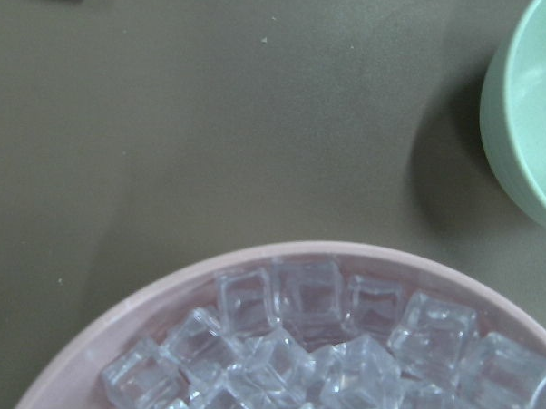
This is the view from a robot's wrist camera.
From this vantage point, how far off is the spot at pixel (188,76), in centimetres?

21.8 centimetres.

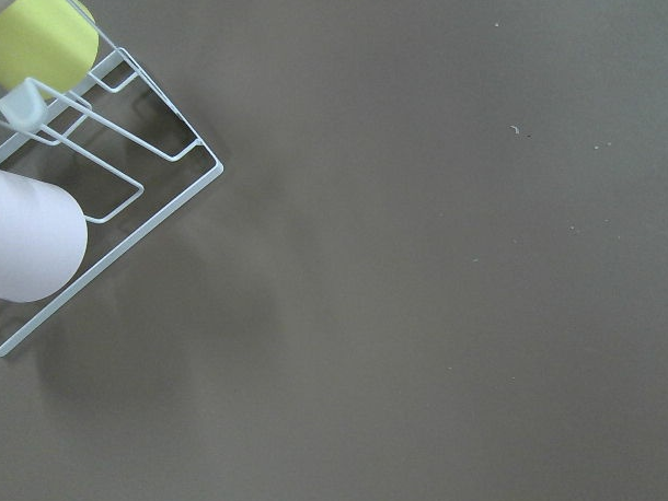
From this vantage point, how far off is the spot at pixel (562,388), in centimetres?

36.4 centimetres.

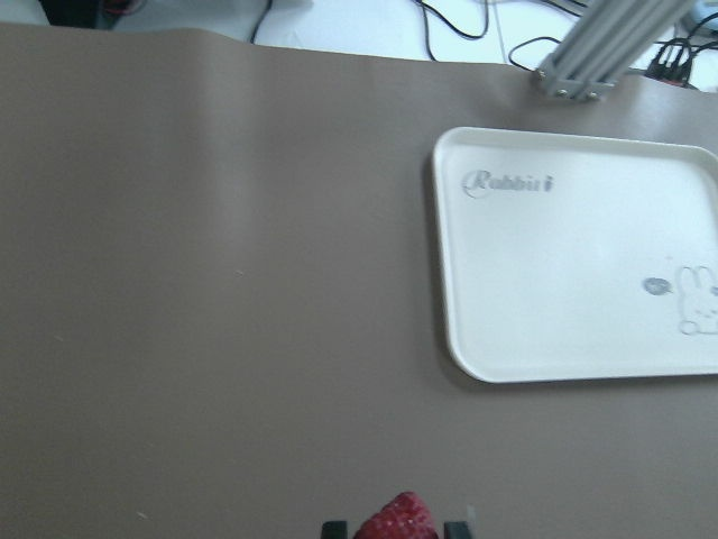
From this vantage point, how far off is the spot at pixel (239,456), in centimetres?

33.8 centimetres.

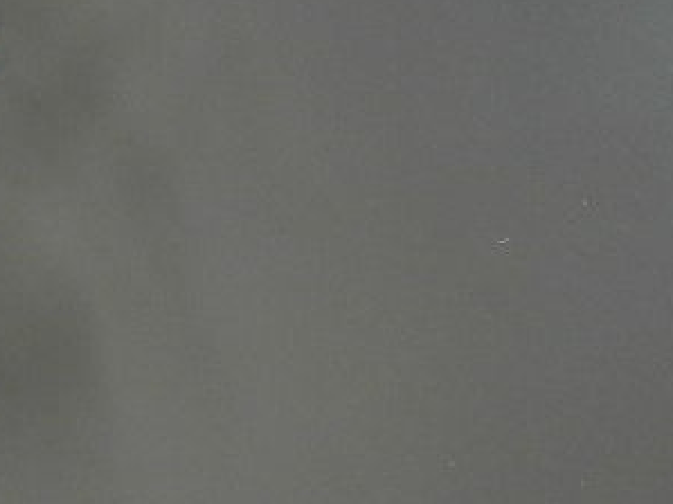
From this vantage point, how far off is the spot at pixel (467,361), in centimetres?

38.8 centimetres.

